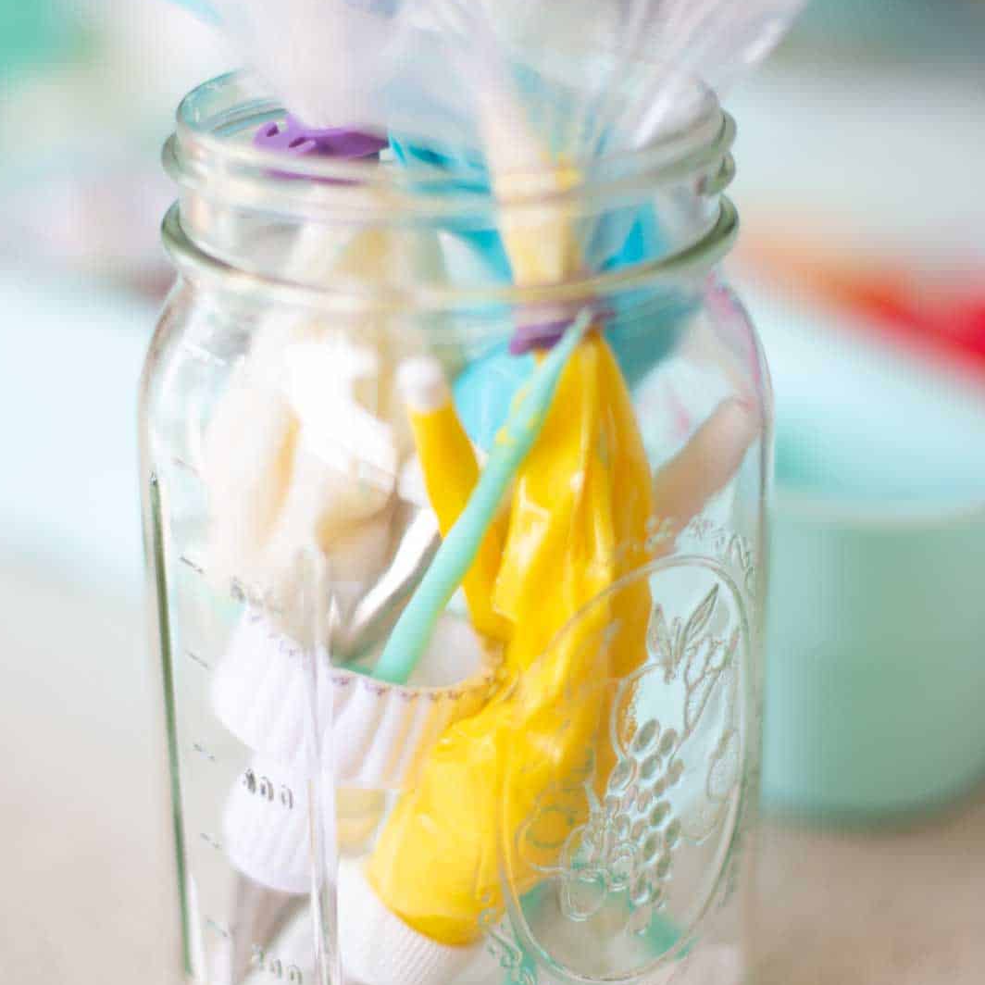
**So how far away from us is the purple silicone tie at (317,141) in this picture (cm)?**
44.7cm

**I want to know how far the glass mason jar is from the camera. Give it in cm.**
45.0cm

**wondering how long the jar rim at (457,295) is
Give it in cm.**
8.7cm

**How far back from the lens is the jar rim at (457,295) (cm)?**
43.6cm

